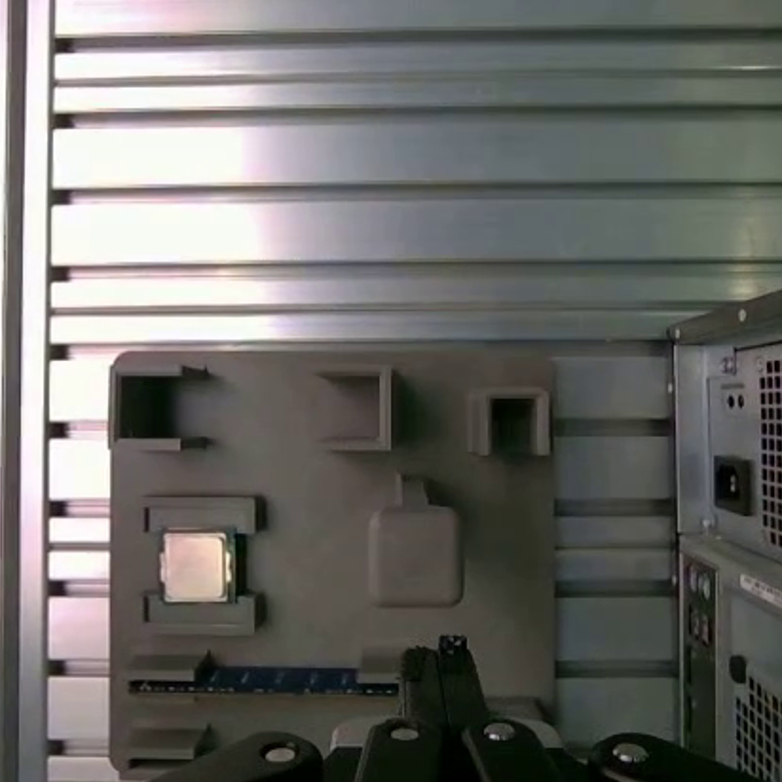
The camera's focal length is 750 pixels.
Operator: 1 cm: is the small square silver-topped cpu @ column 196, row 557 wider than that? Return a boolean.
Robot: true
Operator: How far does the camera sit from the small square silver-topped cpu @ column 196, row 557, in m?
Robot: 0.356
